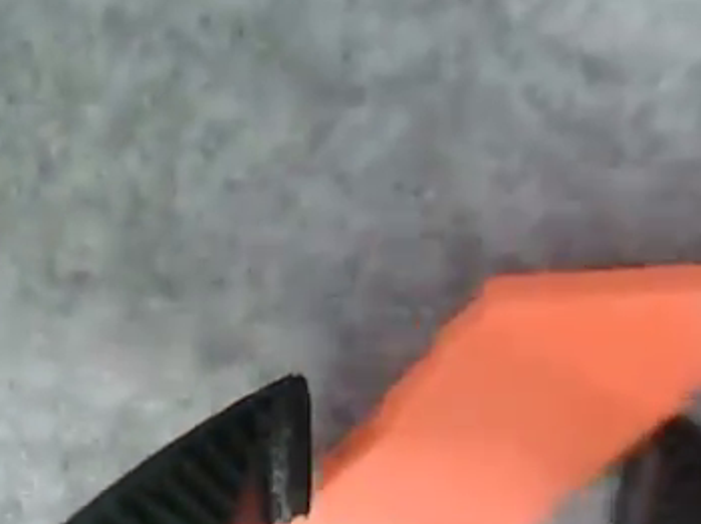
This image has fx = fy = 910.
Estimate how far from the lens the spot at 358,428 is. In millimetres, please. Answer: roughly 118mm
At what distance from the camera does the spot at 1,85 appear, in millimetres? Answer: roughly 109mm
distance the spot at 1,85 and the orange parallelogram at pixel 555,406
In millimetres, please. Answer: roughly 76mm
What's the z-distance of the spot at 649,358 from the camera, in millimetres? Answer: roughly 100mm
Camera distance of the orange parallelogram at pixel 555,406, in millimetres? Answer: roughly 106mm
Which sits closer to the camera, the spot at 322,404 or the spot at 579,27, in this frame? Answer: the spot at 579,27
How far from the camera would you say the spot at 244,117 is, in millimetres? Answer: roughly 103mm
